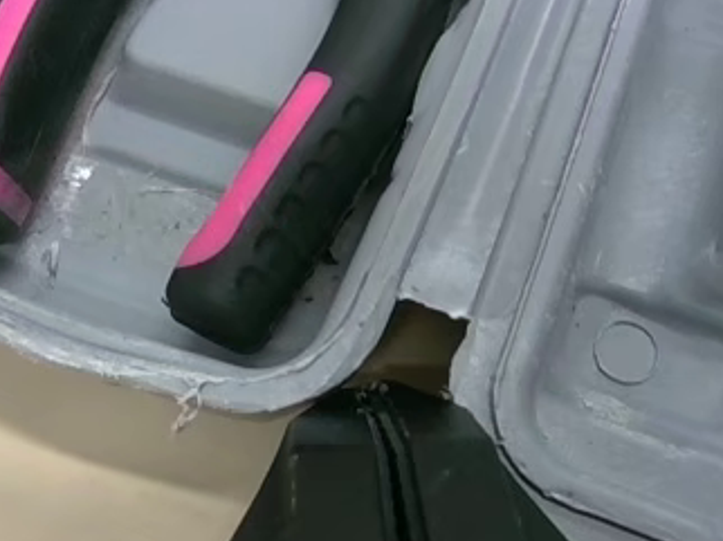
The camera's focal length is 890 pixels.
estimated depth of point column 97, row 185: 113 millimetres
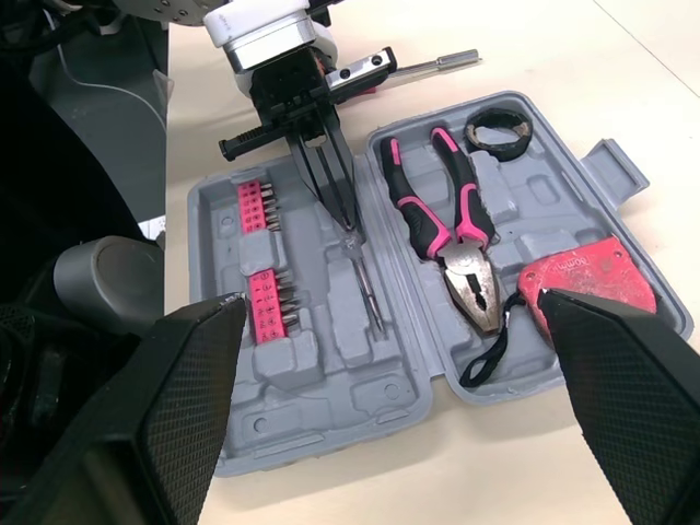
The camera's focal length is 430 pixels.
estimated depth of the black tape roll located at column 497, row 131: 295 millimetres
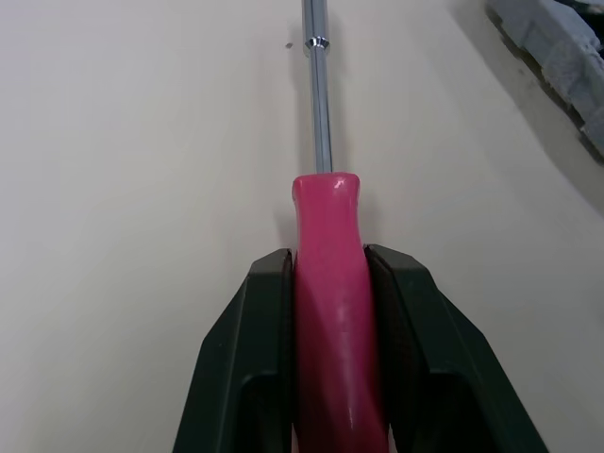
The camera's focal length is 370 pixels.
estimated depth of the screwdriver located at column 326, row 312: 76 millimetres
